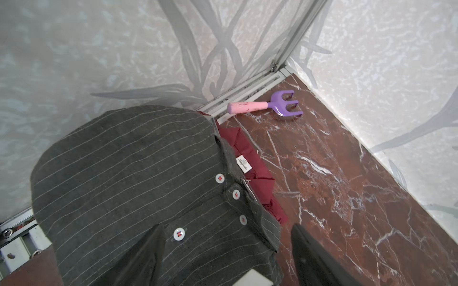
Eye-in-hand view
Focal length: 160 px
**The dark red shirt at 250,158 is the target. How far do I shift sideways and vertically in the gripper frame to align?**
0.048 m right, 0.087 m down

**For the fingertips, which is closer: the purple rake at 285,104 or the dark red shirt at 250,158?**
The dark red shirt

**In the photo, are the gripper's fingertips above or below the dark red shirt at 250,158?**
Below

